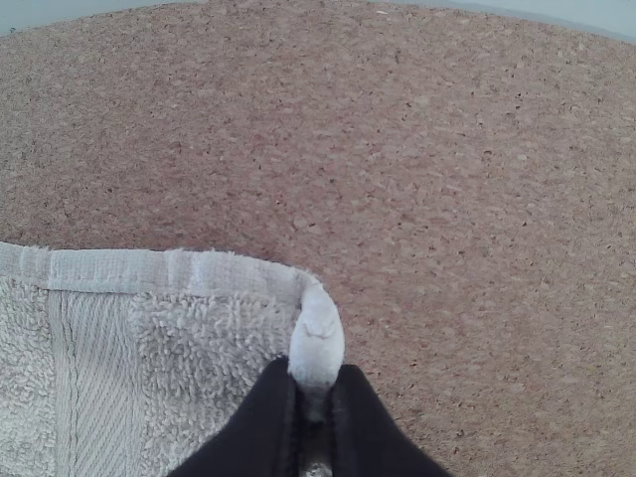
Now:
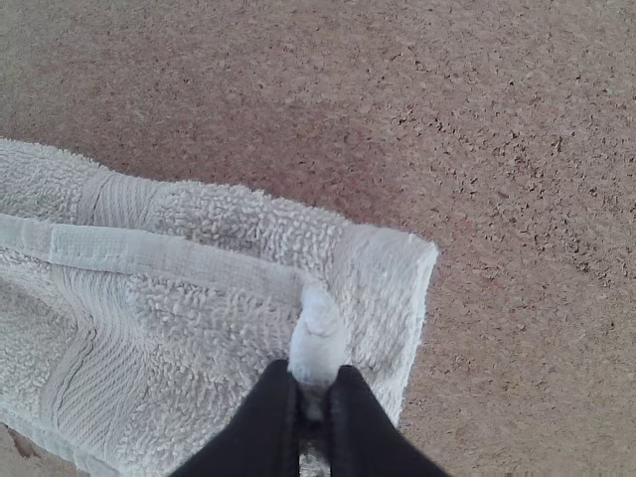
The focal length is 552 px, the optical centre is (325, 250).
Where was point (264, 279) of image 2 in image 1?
moved
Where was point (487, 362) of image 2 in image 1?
out of view
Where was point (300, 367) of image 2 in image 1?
moved
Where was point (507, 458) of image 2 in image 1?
out of view
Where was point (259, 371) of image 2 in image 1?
moved
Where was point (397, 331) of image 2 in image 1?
out of view
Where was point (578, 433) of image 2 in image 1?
out of view
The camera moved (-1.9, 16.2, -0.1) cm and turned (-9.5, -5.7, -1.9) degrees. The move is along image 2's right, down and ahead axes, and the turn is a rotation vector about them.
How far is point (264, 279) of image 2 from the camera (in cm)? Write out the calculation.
Same point in image 1: it moved, so can't triangulate
Estimated depth ≈ 10.5 cm
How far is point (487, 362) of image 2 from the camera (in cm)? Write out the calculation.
Same point in image 1: out of view, so can't triangulate
Estimated depth ≈ 12.7 cm
